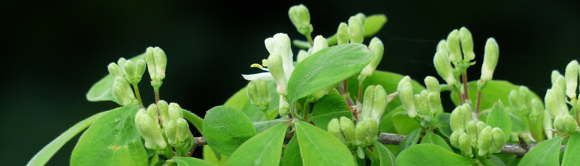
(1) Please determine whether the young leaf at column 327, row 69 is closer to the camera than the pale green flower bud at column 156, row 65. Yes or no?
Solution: yes
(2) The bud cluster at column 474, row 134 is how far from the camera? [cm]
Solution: 25.6 centimetres
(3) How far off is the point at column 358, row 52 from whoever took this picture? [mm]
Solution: 240 millimetres
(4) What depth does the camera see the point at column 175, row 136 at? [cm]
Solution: 25.0 centimetres
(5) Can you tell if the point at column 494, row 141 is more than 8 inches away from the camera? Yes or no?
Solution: yes
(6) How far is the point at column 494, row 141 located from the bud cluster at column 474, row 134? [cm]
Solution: 0.7 centimetres
